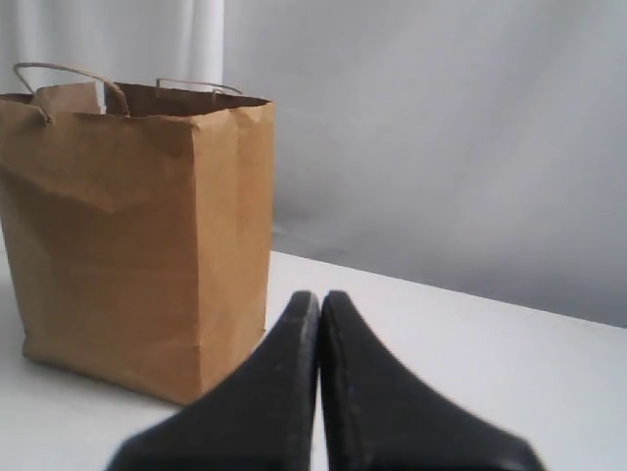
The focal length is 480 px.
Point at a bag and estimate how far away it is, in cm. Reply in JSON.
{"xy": [138, 217], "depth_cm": 39.9}
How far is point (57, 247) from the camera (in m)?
0.431
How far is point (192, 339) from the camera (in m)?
0.435
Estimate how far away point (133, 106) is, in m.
0.542
